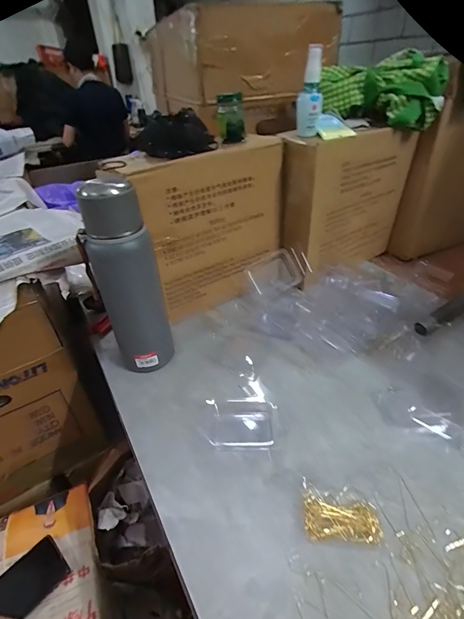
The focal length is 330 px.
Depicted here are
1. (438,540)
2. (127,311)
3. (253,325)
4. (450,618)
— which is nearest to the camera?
(450,618)

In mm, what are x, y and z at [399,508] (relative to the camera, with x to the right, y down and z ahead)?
(174, 206, 338)

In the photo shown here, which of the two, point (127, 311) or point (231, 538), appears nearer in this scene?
point (231, 538)

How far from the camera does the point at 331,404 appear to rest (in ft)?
1.48

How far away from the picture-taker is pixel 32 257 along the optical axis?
47.0 centimetres

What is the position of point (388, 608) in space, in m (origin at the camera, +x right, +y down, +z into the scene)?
(0.133, 0.254, 0.277)

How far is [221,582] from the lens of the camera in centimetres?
29.6

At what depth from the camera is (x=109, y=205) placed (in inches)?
14.35

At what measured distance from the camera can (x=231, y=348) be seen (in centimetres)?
54.7

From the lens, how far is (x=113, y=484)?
665mm

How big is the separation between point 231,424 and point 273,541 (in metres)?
0.14

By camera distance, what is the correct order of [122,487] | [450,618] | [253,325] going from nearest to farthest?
[450,618], [253,325], [122,487]

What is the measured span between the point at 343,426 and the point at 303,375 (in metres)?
0.10

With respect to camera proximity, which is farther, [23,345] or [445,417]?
[23,345]

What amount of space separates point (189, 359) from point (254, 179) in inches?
12.48

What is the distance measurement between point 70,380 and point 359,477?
0.53 meters

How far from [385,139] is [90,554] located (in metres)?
0.89

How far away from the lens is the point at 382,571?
29.7 cm

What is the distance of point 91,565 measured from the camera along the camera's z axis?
540 mm

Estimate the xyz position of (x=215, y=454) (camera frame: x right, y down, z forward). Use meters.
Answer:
(-0.020, 0.175, 0.394)

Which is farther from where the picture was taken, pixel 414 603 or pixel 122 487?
pixel 122 487

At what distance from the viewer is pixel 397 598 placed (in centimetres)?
28.1

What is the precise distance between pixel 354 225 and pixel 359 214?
2.4 cm
